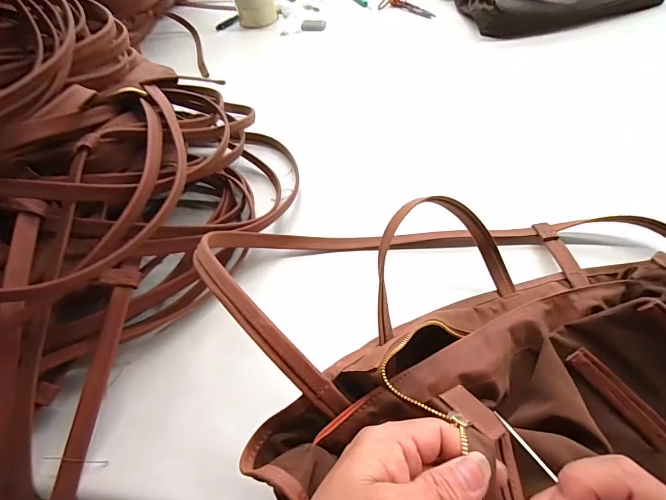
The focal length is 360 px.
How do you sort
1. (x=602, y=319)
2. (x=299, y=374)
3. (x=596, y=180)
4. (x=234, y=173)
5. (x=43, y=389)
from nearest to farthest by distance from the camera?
1. (x=299, y=374)
2. (x=602, y=319)
3. (x=43, y=389)
4. (x=234, y=173)
5. (x=596, y=180)

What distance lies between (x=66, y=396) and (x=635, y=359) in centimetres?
45.2

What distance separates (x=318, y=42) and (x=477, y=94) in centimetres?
36.8

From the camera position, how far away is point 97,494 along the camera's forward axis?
280mm

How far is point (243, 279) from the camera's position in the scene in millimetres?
421

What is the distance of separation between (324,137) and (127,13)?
50.7 cm

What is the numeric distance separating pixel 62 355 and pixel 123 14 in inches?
31.22

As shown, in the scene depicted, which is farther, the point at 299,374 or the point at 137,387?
the point at 137,387

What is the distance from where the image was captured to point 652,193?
634 mm

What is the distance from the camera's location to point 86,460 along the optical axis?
0.941 feet

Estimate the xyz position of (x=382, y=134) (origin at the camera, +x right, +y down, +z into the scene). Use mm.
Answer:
(109, -253, 790)

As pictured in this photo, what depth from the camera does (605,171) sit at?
0.677m

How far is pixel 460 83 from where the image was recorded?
755 millimetres

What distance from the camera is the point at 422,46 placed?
773 millimetres

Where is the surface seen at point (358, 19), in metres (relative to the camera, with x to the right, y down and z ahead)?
(0.059, -0.533, 0.832)

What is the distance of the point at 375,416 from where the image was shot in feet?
0.761

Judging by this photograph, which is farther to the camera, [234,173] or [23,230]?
[234,173]

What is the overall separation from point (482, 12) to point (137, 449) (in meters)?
0.891

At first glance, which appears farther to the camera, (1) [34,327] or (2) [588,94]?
(2) [588,94]

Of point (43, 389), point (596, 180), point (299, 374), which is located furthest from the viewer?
point (596, 180)

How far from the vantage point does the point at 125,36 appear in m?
0.480

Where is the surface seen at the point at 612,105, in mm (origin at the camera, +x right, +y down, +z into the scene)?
(518, -268, 667)

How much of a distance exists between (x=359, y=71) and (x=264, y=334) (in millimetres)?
706
